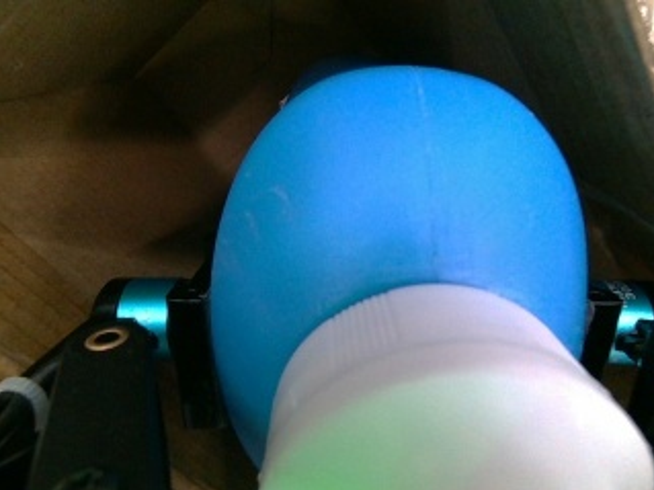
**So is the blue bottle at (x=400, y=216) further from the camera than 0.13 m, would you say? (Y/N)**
N

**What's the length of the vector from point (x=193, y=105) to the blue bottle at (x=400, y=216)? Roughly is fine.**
0.16 m

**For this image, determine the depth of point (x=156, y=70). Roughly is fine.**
0.19 m

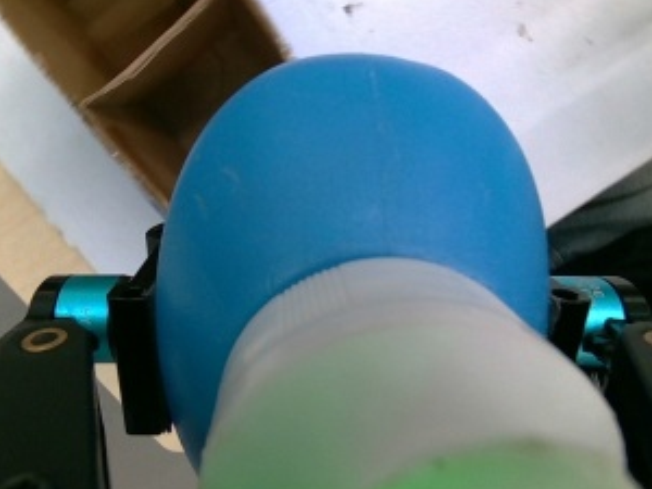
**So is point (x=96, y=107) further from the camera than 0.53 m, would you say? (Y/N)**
N

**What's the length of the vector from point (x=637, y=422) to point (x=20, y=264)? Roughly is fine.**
0.44 m

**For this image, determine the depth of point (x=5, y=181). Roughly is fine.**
0.37 m

